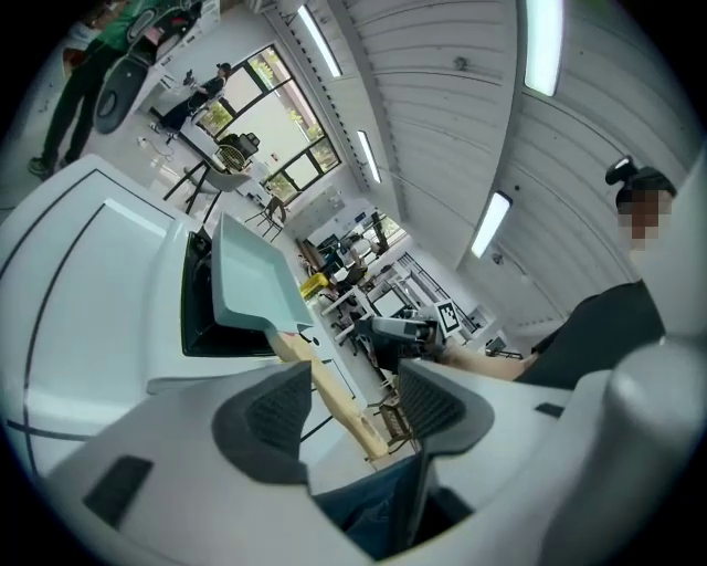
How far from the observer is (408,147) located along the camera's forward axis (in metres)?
2.157

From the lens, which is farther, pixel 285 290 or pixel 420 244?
pixel 420 244

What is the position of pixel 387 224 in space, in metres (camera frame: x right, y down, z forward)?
(0.828, -1.441, 4.083)

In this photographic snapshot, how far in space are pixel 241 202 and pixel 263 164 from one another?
98.7 centimetres

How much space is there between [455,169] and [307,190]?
3.615 metres

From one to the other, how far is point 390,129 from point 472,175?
157.1 centimetres

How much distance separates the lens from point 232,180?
45.18 inches

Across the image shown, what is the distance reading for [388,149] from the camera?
2491 millimetres

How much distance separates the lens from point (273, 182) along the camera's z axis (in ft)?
12.326

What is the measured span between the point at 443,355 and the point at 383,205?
4372 millimetres

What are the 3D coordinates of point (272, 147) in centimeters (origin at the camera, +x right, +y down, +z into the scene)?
(-202.5, -329.8, 320.4)

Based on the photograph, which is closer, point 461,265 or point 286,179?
point 461,265

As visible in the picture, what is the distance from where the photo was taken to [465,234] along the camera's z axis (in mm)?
2413

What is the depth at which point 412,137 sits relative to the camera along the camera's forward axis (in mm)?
1917

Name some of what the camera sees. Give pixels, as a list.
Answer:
- pan (249,282)
- handle (337,404)

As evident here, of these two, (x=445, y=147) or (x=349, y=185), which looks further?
(x=349, y=185)

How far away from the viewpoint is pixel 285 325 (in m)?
0.194

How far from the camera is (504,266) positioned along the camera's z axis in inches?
78.93
